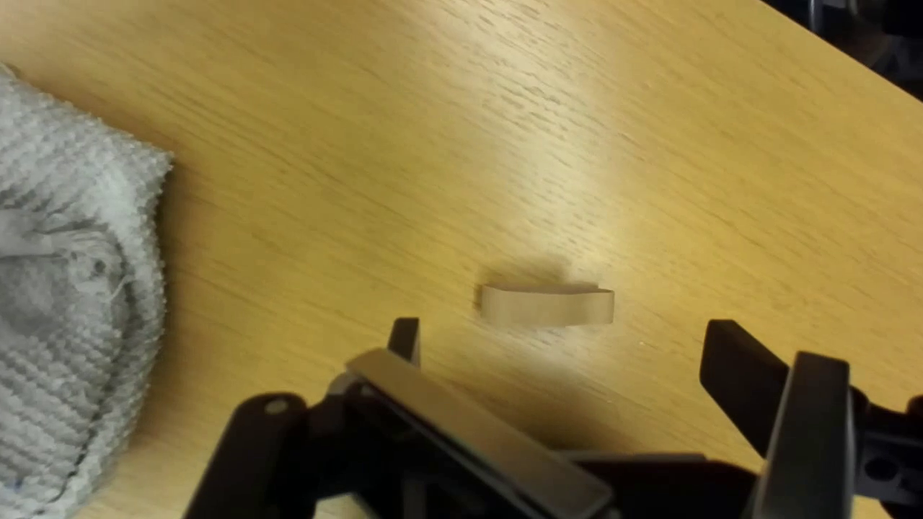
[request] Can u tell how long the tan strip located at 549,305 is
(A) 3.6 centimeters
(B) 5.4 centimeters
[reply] (B)
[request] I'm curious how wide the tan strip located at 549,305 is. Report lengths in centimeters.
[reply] 1.6 centimeters.
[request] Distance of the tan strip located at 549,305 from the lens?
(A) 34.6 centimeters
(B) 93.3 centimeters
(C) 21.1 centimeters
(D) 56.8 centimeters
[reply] (C)
